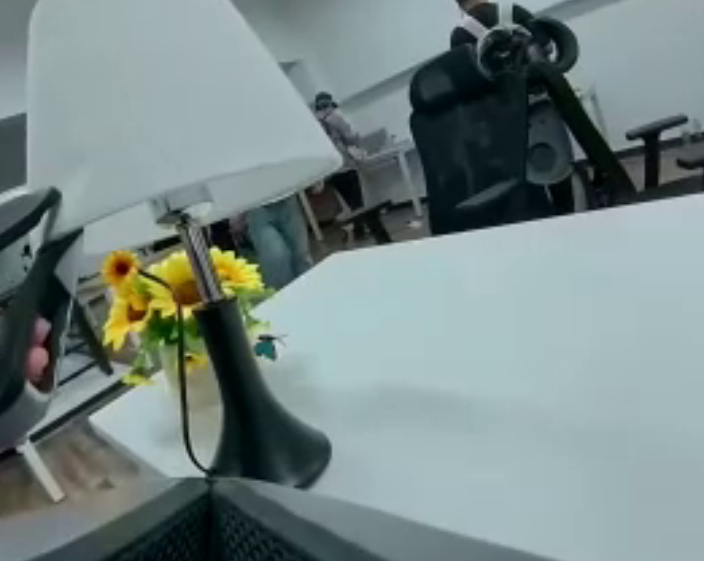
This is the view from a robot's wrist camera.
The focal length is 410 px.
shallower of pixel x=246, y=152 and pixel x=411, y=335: Pixel x=246, y=152
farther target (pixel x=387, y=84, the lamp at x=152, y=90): Pixel x=387, y=84
